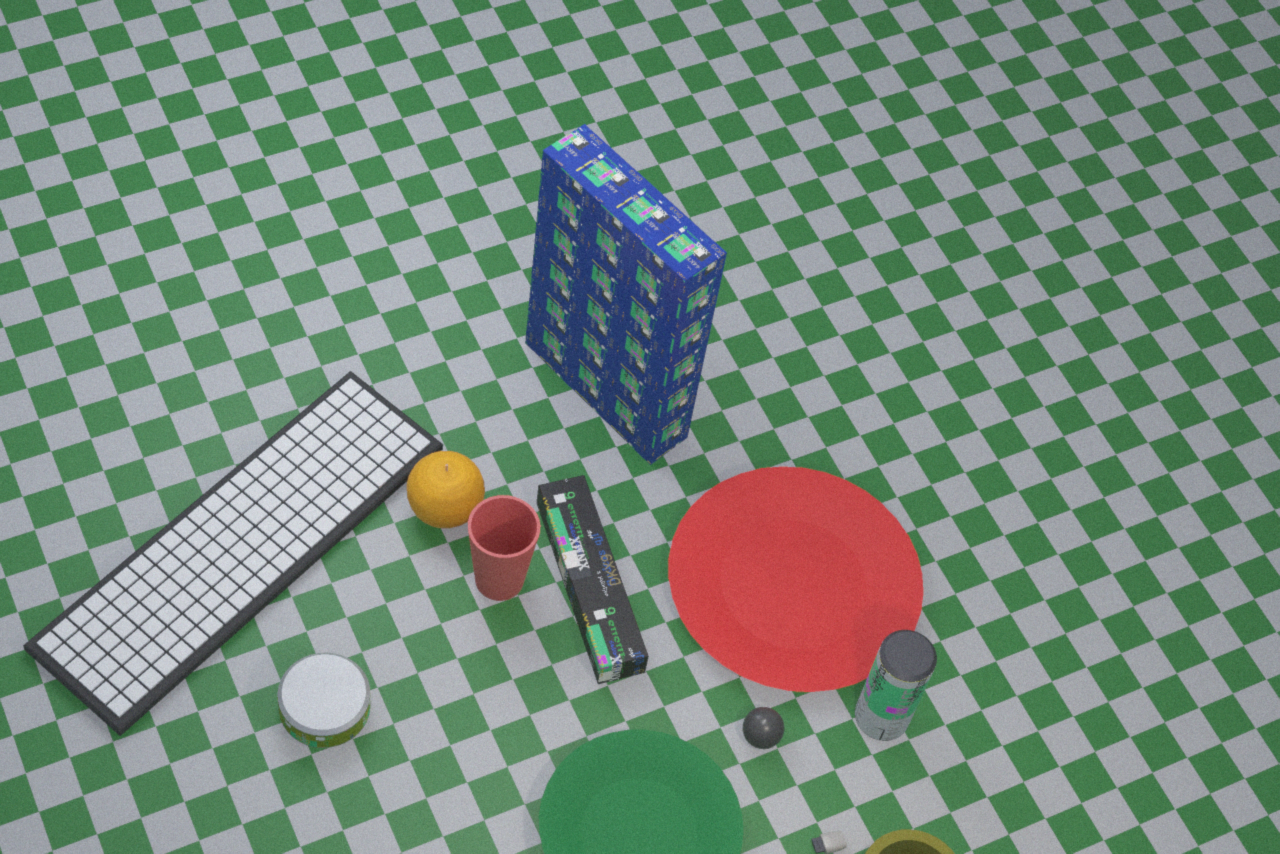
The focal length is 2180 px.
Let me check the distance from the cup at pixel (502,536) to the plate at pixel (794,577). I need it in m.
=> 0.29
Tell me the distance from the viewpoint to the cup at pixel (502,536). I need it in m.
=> 2.12
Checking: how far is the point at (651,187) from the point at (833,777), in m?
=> 0.58
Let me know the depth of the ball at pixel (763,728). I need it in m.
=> 2.04
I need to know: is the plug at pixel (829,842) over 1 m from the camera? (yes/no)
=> yes
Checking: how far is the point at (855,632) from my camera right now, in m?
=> 2.14
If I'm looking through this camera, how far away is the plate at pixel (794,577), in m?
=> 2.17
